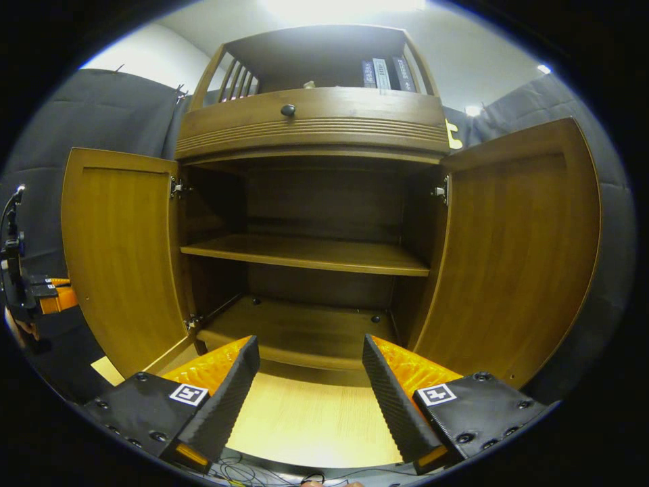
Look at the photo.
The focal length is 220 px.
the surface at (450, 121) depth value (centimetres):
84.8
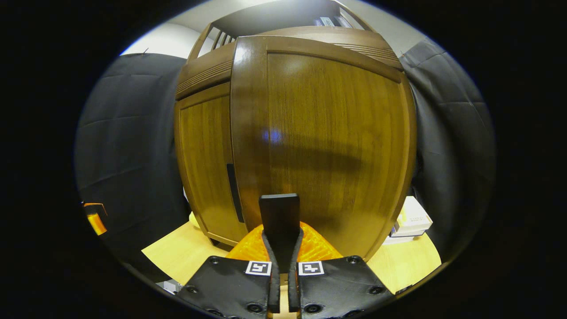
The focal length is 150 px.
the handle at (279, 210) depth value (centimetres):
10.5
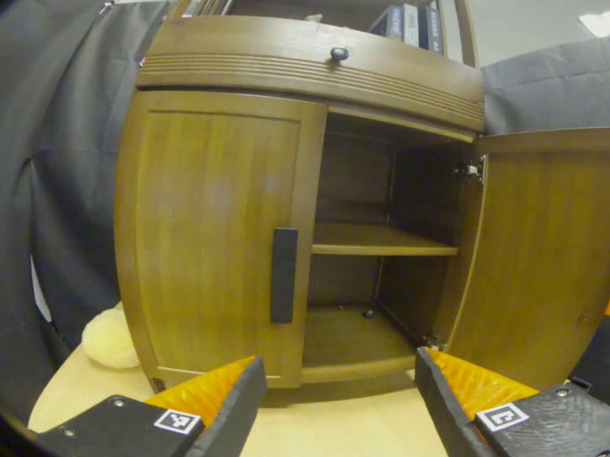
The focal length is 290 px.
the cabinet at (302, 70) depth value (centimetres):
35.3
